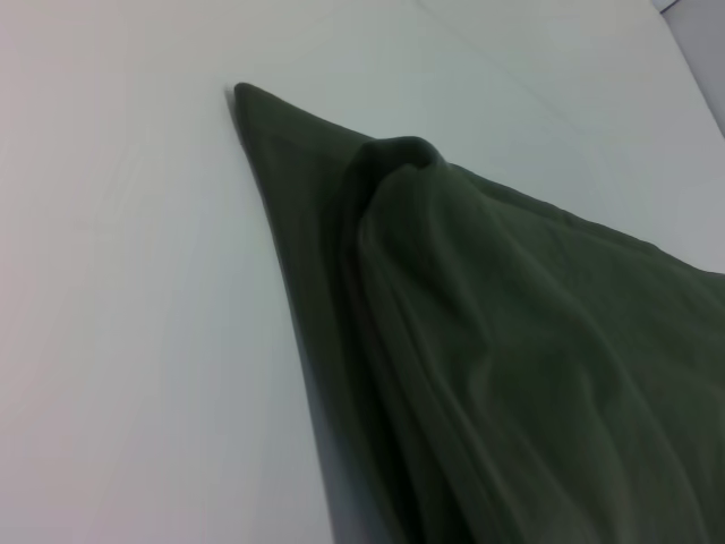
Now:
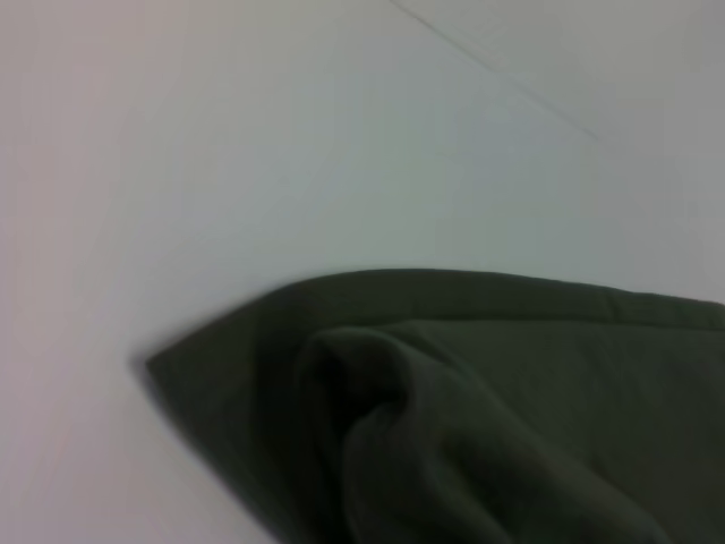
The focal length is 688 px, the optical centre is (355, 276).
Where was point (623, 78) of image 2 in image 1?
[576, 71]
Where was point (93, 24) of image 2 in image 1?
out of view
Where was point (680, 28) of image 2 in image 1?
[620, 39]
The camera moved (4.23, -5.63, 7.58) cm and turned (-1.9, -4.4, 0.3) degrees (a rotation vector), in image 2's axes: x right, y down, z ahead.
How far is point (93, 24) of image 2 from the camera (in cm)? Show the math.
In image 1: out of view, so can't triangulate
Depth by eye: about 21.4 cm
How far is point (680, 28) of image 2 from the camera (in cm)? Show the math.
In image 1: (620, 39)
Lens distortion: small
With the camera's turn undone = (620, 39) rotated by (1.9, 4.4, -0.3) degrees = (685, 3)
Disparity in y = 3 - 28 = -25 px
Pixels from centre = 3 - 276 = -273 px
Depth = (focal length * move down - pixels from centre * move ahead) / disparity = (688 * (-5.63) - (-273) * 7.58) / (-25) = (-3873.44 - (-2069.34)) / (-25) = -1804.1 / (-25) = 72.2 cm
